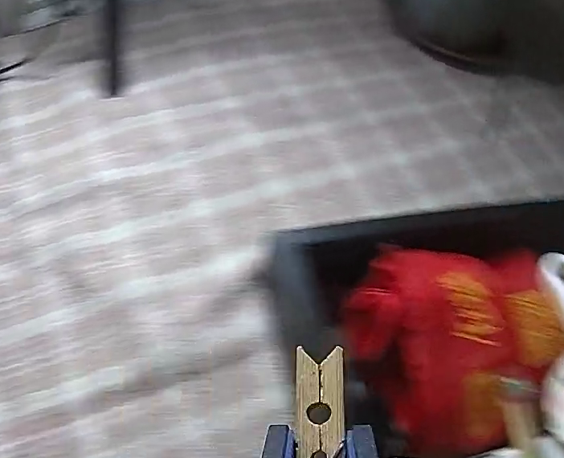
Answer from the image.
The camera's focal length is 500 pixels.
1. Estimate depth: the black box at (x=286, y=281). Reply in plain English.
The range from the camera to the black box at (x=286, y=281) is 235 mm.
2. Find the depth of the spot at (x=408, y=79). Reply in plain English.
Judging by eye, the spot at (x=408, y=79) is 373 mm from the camera.
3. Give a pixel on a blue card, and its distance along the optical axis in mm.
No blue card in view, so I can't say.
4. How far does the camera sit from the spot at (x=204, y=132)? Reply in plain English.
The range from the camera to the spot at (x=204, y=132) is 318 mm.
